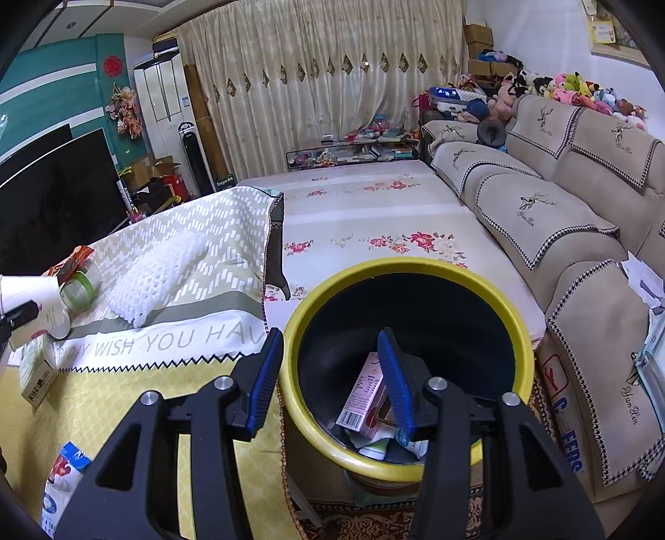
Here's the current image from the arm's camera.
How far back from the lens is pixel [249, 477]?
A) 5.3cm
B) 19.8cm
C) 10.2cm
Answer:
C
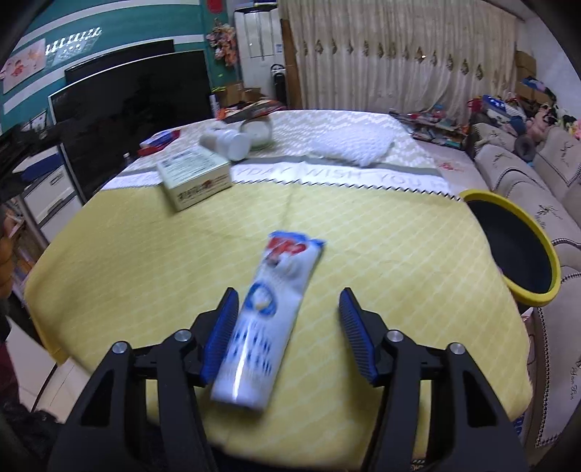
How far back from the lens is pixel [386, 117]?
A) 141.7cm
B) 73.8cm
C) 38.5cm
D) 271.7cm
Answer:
C
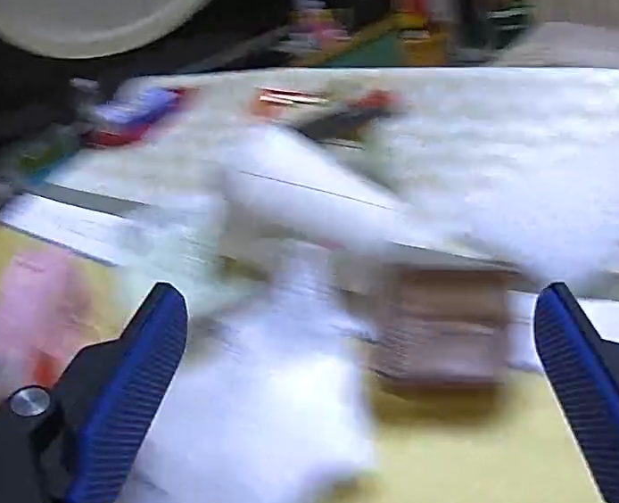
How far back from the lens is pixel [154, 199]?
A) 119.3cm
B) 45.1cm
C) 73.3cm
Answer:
B
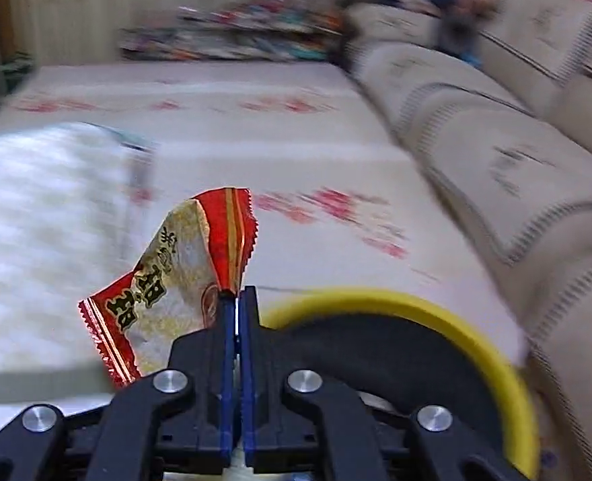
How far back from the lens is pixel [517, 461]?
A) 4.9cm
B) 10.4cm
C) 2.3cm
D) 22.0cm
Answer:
D
